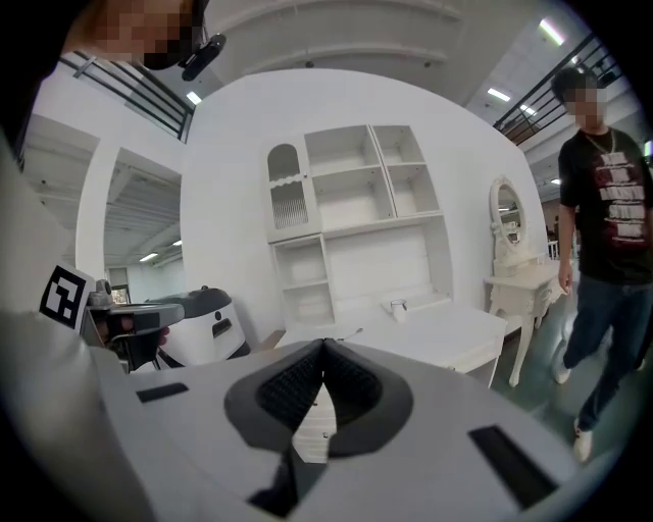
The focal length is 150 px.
Camera-wise, the point at (241,264) or the spoon seen at (351,331), which is closer?
=> The spoon seen at (351,331) is closer to the camera.
Estimate how far from the lens the point at (378,317) is.
=> The point at (378,317) sits about 79 cm away.
Which sits further from the lens, the point at (307,294) or the cup seen at (399,305)?
=> The point at (307,294) sits farther back.
Tell me the distance from the camera to the point at (240,128).
=> Maybe 106 cm.
Depth of the point at (317,356) from the viewer?
=> That's 10 cm.
Depth of the point at (448,144) from the viewer?
=> Somewhere near 89 cm.
